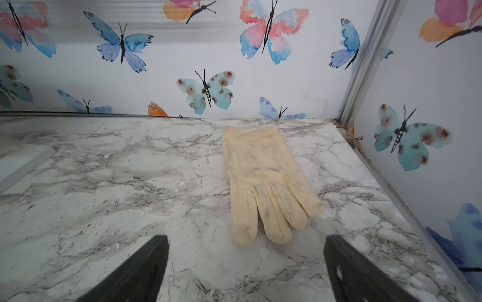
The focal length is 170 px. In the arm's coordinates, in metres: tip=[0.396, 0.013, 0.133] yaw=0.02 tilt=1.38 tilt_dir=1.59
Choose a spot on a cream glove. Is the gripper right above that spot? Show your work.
Cream glove: at (260, 170)
Spot straight below the gripper: below the image
Offset right in the image ≈ 0.031 m
Offset up in the image ≈ 0.171 m
Image right, in the arm's axes = (cos(yaw), sin(yaw)) = (cos(0.02), sin(0.02)) = (1.000, 0.020)
Image up, in the arm's axes = (-sin(yaw), cos(yaw)) = (-0.020, 1.000)
Move = offset right × image right + offset up × image up = 0.031 × (1.000, 0.020) + 0.171 × (-0.020, 1.000) = (0.028, 0.172) m
New position = tip + move = (0.396, 0.013) + (0.028, 0.172) = (0.424, 0.185) m
Distance to move = √(0.028² + 0.172²) = 0.174 m
Lined up (within 0.02 m)? 0.174 ≥ 0.02, so no
